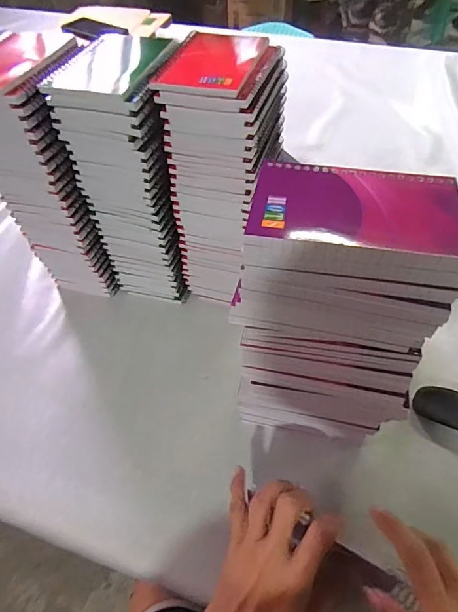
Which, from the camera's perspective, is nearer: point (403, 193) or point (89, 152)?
point (403, 193)

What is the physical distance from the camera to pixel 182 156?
0.417 metres

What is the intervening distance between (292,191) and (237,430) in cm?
27.6

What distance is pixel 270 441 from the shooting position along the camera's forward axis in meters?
0.445

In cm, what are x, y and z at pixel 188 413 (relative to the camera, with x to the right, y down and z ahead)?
(-4.3, 11.5, 46.3)

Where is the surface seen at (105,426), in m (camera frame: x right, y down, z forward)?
(-0.131, 0.129, 0.469)

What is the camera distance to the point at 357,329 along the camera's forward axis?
0.937 ft

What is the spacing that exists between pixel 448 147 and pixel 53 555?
4.093 feet

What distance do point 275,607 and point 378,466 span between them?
0.579 feet

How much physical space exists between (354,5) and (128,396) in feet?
6.806

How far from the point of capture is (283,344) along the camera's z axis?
319mm

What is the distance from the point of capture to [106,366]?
518 mm

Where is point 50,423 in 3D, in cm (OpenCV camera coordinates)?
(-19.0, 12.5, 47.2)

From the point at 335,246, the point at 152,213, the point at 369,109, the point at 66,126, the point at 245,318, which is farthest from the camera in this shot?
the point at 369,109

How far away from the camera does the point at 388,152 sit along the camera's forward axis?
79.5 cm

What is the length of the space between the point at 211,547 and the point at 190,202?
335 millimetres

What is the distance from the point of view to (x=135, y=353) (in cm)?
52.2

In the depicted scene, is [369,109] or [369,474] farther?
[369,109]

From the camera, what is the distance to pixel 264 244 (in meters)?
0.244

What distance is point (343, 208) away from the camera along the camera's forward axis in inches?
9.97

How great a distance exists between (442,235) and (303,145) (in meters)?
0.617

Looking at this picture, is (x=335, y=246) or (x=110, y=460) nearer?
(x=335, y=246)

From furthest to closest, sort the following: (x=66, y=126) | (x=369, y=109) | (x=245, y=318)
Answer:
1. (x=369, y=109)
2. (x=66, y=126)
3. (x=245, y=318)
